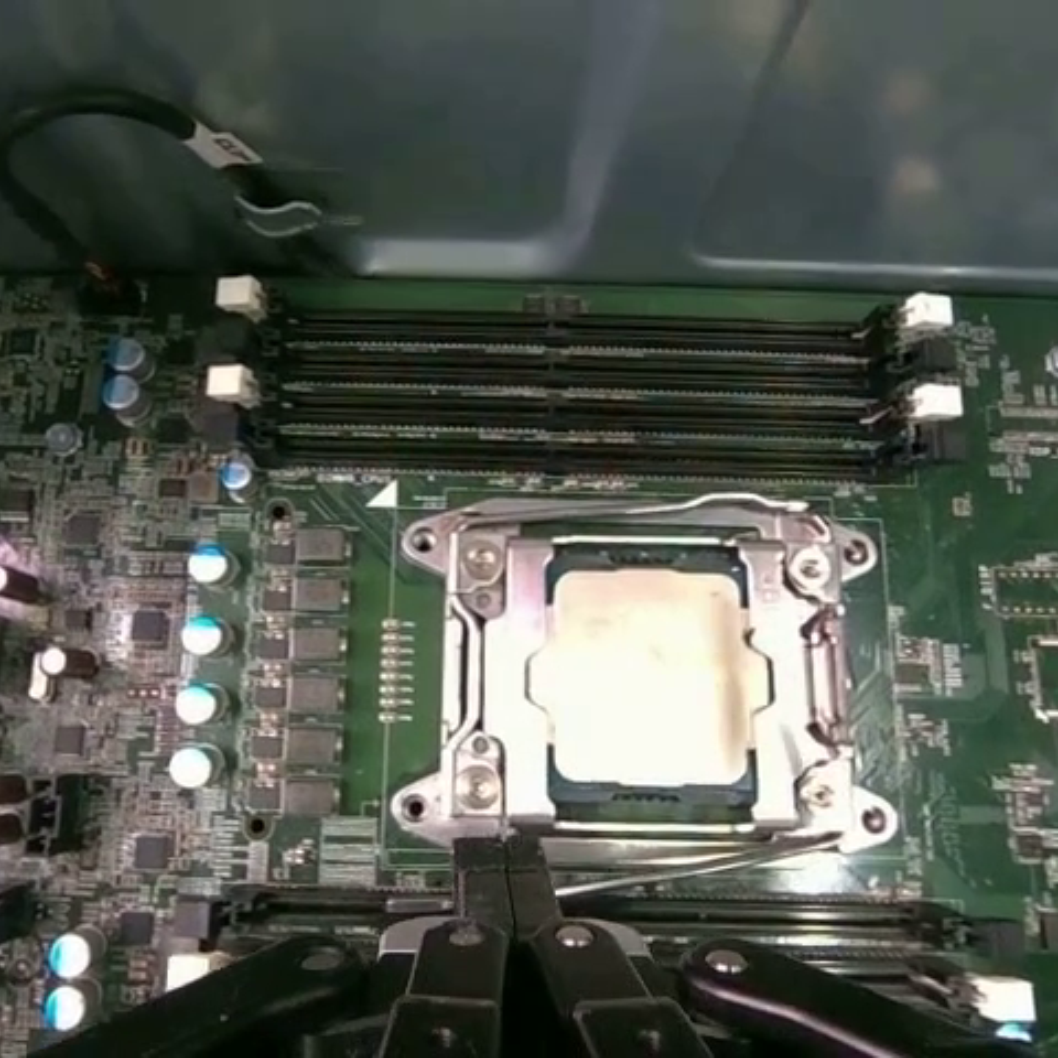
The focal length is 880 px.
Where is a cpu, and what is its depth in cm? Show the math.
Position in the image: (638, 673)
Edge pixels: (527, 677), (765, 677)
Size in the image = 765 − 527 = 238 px
Physical size ≈ 4.9 cm
Distance from the camera = focal length × physical size / size in the image = 880 × 4.9 / 238 = 18.1 cm
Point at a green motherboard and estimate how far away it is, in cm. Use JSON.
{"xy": [1045, 598], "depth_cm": 18.9}
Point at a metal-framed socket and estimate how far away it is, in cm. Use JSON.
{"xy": [483, 664], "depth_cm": 18.0}
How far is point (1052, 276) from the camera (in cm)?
19.8
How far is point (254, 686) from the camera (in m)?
0.18
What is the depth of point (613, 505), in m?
0.19
